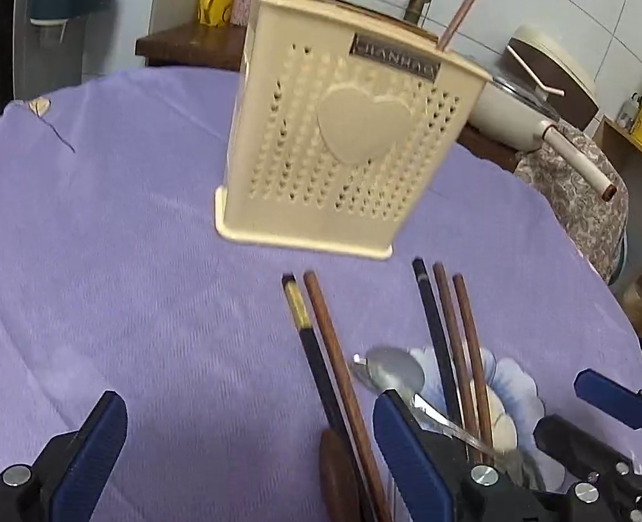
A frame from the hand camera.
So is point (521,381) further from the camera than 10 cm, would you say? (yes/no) Yes
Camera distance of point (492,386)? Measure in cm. Approximately 23.6 cm
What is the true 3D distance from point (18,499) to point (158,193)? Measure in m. Approximately 0.243 m
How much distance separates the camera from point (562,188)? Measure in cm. Approximately 71.6 cm
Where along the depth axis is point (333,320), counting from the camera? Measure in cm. Approximately 23.1 cm
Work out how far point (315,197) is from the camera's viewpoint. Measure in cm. Approximately 24.7 cm
